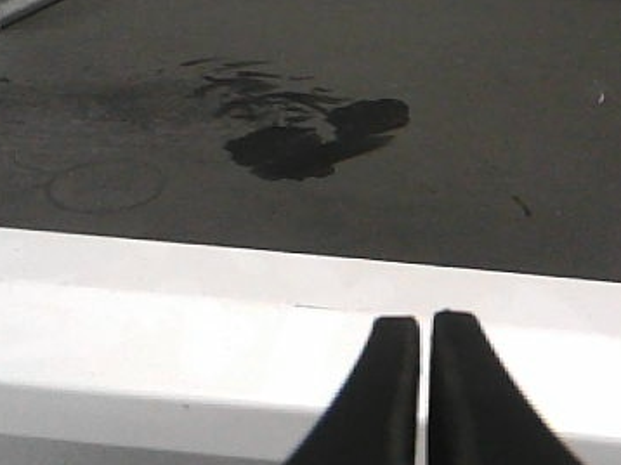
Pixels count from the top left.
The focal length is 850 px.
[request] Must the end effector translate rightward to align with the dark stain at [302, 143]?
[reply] Nope.
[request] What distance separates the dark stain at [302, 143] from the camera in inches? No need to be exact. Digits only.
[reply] 15
